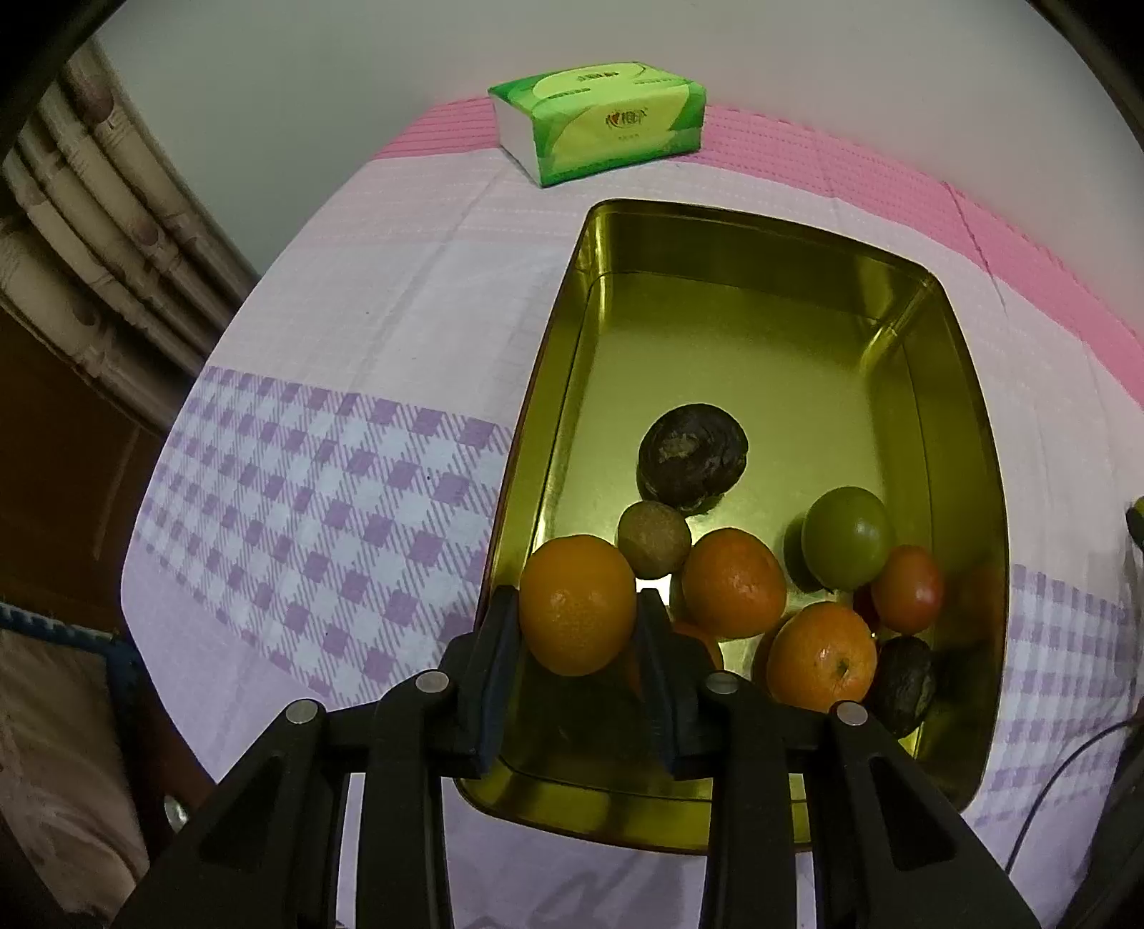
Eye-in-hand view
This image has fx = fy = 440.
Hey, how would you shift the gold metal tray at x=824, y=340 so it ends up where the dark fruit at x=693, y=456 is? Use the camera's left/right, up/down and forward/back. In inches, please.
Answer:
left by 3.3 inches / down by 2.4 inches / back by 1.6 inches
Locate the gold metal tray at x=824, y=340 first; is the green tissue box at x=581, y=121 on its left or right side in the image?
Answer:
left
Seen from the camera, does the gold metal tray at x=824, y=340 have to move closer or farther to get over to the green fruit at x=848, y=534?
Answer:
closer
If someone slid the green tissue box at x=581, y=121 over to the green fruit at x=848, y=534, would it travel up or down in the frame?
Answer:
down
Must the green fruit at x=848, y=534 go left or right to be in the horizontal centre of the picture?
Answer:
left
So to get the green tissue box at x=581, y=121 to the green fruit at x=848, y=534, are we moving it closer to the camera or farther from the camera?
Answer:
closer
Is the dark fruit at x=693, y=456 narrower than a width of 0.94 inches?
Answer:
no
